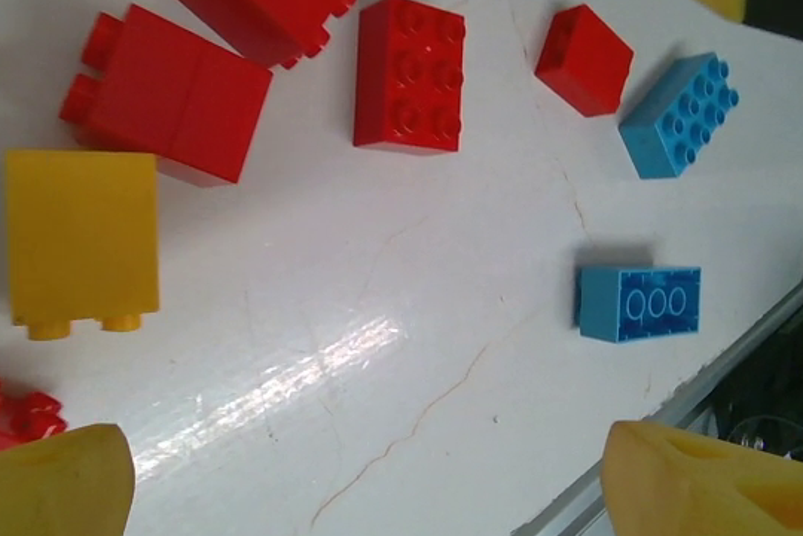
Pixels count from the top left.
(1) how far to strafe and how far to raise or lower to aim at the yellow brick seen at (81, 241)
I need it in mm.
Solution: Move 64 mm to the left and 14 mm up.
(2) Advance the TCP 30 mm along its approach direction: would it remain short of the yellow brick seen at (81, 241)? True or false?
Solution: True.
